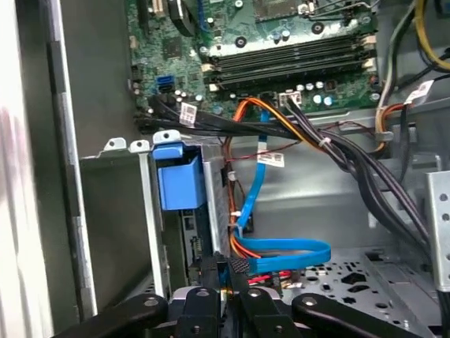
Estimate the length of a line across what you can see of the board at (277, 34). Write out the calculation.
Actual size ~ 24.3 cm
Endpoints: (130, 41), (373, 31)
Size in pixels = sqrt((373 - 130)**2 + (41 - 31)**2) = 243 px
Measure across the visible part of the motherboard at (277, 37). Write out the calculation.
Actual size ~ 24.0 cm
Endpoints: (130, 37), (374, 37)
Size in pixels = 374 - 130 = 244 px
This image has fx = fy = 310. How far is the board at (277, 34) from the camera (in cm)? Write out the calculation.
Distance = focal length * actual size / size in pixels = 310 * 24.3 / 243 = 31.0 cm
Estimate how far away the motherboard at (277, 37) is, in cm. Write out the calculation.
Distance = focal length * actual size / size in pixels = 310 * 24.0 / 244 = 30.5 cm
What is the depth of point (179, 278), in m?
0.195
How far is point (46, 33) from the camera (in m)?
0.189
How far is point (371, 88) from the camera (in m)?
0.290
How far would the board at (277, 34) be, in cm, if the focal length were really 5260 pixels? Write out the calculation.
Distance = focal length * actual size / size in pixels = 5260 * 24.3 / 243 = 526.0 cm
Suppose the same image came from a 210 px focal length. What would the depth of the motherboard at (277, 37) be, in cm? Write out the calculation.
Distance = focal length * actual size / size in pixels = 210 * 24.0 / 244 = 20.7 cm
